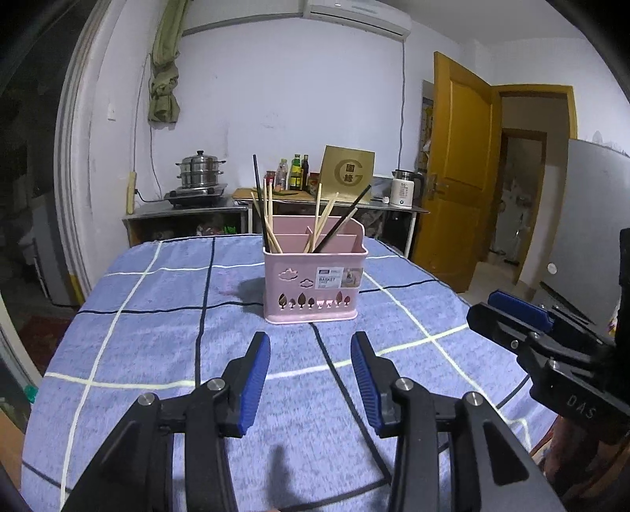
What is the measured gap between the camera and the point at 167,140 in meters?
1.288

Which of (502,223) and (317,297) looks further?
(502,223)

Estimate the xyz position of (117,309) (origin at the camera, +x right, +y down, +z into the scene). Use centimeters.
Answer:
(-33.9, 6.0, 31.9)

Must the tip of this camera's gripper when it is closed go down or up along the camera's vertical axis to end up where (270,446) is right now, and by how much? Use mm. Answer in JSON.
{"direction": "down", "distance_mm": 125}

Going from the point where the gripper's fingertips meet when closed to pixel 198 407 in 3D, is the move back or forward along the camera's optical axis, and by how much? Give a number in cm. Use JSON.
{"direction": "back", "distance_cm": 6.9}

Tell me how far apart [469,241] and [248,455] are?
2141 millimetres

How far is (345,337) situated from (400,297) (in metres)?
0.167

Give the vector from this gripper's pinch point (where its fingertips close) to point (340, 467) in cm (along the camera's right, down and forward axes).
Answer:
(2.6, 13.9, 3.6)

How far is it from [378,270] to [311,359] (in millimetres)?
321

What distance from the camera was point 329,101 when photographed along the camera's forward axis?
1406 mm

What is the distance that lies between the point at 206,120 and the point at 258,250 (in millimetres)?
1371

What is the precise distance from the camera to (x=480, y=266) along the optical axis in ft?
8.809

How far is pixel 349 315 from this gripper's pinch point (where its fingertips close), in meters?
0.254

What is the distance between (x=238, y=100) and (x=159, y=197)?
34.75 inches

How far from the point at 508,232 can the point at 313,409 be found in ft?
13.730

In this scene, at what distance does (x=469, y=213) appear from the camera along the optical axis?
63.12 inches

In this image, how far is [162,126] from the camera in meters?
1.227

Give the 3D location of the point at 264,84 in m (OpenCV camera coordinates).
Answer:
(-0.332, -1.328, 1.271)

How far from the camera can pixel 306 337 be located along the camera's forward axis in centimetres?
32.7

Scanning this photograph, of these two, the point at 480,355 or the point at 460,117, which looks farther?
the point at 460,117

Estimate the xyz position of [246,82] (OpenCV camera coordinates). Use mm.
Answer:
(-455, -1338, 1236)

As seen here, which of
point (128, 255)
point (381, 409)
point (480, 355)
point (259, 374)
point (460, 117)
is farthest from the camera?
point (460, 117)

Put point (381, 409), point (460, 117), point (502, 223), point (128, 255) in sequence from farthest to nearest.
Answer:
point (502, 223) → point (460, 117) → point (128, 255) → point (381, 409)

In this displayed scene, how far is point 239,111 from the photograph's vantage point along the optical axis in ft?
4.373

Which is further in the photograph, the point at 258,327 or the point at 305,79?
the point at 305,79

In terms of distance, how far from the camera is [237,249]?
589 millimetres

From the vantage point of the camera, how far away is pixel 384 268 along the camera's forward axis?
0.561m
